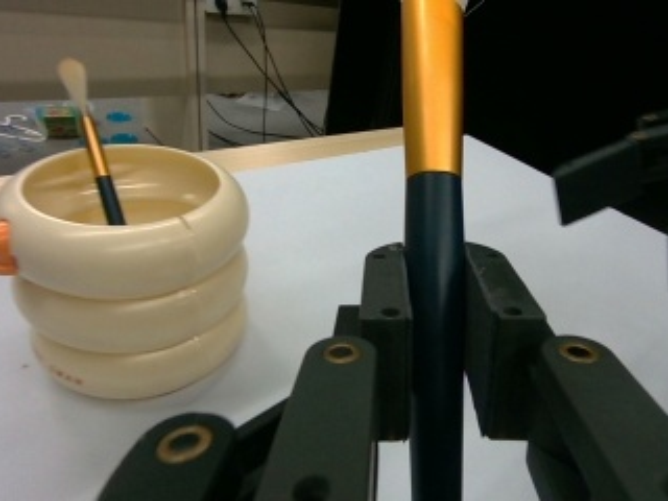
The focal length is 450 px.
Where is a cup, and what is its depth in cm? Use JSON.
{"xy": [128, 291], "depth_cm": 18.1}
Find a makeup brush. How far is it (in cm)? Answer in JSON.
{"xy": [74, 74], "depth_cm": 21.1}
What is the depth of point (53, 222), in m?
0.17
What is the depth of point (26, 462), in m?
0.19
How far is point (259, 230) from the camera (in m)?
0.37
